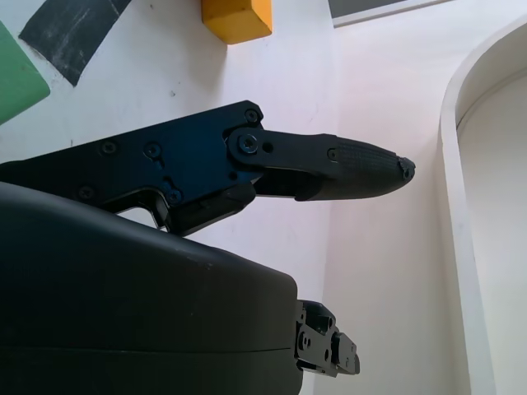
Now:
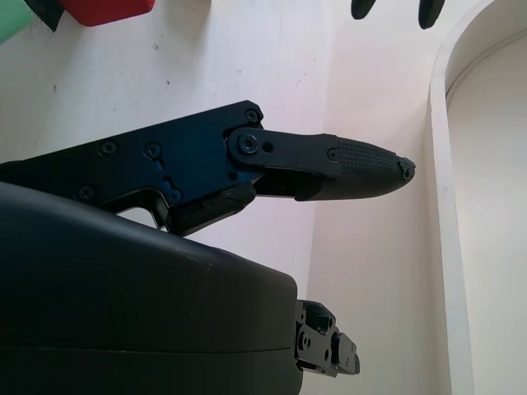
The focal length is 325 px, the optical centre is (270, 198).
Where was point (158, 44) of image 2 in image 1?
[175, 91]
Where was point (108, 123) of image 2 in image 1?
hidden
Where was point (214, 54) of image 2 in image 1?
[229, 97]
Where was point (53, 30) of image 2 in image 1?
[74, 86]
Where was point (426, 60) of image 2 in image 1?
[436, 94]
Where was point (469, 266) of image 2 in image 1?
[490, 305]
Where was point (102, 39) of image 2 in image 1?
[121, 89]
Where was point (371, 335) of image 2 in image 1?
[389, 380]
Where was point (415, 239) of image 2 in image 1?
[432, 276]
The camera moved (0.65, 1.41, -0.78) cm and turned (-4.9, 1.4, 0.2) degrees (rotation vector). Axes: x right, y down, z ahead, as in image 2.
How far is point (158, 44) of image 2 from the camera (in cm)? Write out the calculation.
In image 1: (175, 91)
Lens distortion: small
Without the rotation = (175, 91) rotated by (4.9, -1.4, -0.2) degrees = (163, 59)
Parallax in y = 59 - 44 = 15 px
Pixels from centre = 59 - 198 = -139 px
Depth = (focal length × move down - pixels from centre × move ahead) / parallax = (325 × 1.41 - (-139) × (-0.78)) / 15 = (458.25 - 108.42) / 15 = 349.83 / 15 = 23.3 cm
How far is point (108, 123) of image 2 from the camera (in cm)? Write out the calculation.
In image 1: hidden, so can't triangulate
Depth ≈ 19.1 cm
